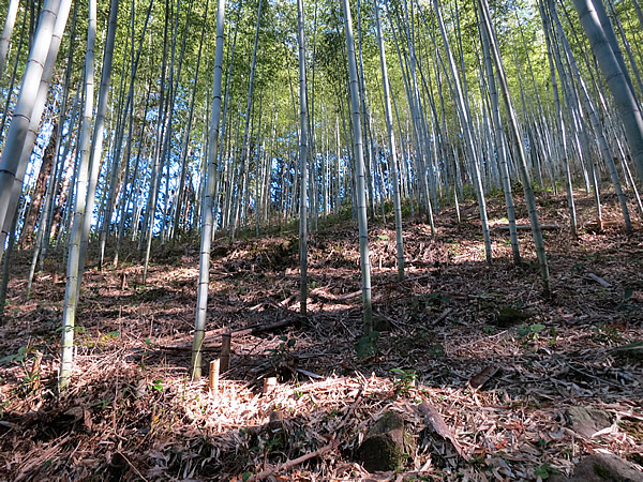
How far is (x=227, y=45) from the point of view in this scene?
766 centimetres

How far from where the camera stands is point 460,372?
2.06 m

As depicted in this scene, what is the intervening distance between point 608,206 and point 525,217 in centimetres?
159

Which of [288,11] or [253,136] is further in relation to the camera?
[253,136]

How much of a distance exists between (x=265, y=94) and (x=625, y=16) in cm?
1036

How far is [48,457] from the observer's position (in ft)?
4.83

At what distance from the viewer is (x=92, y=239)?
37.3 ft

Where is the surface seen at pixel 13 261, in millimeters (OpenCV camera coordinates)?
(-7907, 536, 7852)

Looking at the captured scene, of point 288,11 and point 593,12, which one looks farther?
point 288,11

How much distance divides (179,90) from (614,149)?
1566cm

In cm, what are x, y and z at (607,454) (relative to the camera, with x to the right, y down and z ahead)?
(111, 83, 119)

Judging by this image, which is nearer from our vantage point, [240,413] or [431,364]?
[240,413]

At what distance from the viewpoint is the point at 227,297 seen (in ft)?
14.6

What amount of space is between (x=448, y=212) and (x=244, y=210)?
6075mm

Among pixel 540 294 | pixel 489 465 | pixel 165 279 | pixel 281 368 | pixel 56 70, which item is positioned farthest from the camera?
pixel 56 70

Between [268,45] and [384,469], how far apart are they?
9895mm

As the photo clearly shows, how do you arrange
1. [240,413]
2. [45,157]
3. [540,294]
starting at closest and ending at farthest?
[240,413]
[540,294]
[45,157]

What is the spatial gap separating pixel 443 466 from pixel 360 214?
1834 millimetres

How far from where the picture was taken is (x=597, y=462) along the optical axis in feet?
3.72

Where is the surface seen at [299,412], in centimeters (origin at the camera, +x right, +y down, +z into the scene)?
(-12, 96, 171)

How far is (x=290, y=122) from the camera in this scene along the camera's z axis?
13773mm

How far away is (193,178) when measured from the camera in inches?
666

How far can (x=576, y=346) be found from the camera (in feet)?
7.18
